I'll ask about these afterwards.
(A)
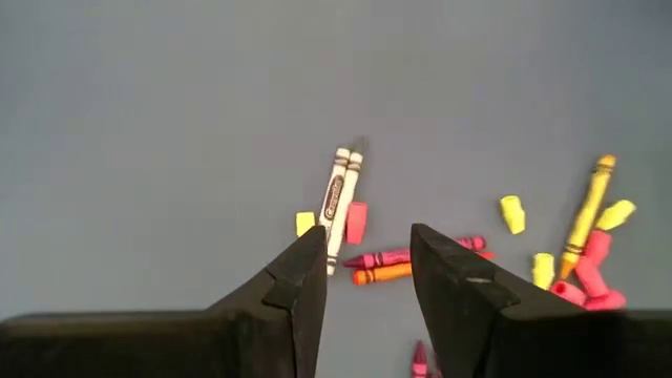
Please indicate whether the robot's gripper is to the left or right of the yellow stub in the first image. left
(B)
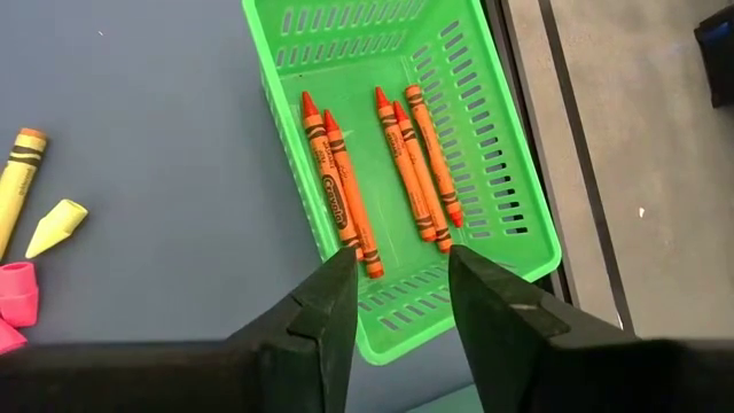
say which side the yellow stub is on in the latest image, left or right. left
